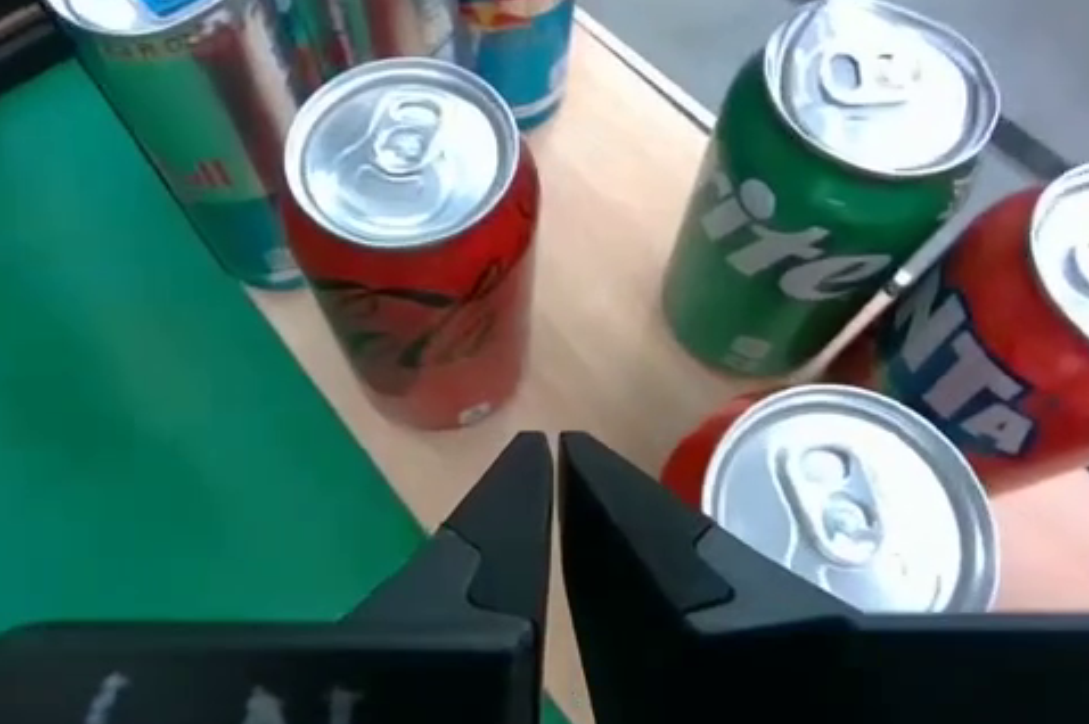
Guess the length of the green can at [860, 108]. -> 12.5 centimetres
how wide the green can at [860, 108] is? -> 5.9 centimetres
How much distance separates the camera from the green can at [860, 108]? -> 17.5 centimetres
